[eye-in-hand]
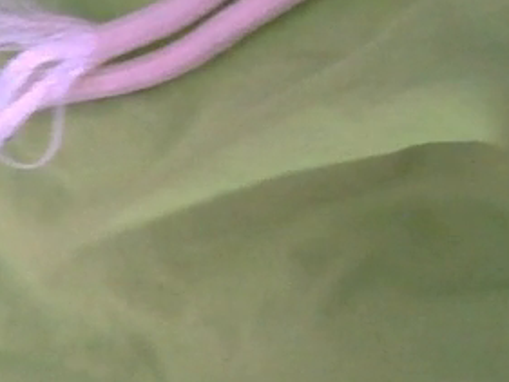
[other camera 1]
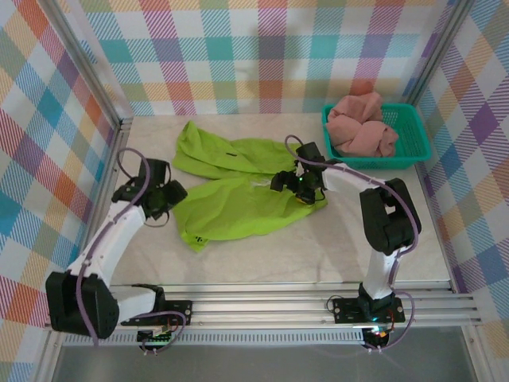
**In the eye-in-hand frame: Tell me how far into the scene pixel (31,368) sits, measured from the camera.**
The camera is 143mm from pixel (31,368).

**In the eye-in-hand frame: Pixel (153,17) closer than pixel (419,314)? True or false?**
false

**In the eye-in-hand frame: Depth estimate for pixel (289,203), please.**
It's 115mm away.

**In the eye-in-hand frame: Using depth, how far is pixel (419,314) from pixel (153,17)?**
Approximately 67mm.

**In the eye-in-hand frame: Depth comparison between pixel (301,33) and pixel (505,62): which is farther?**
Farther: pixel (301,33)

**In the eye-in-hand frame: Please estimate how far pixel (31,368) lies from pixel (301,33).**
~85mm

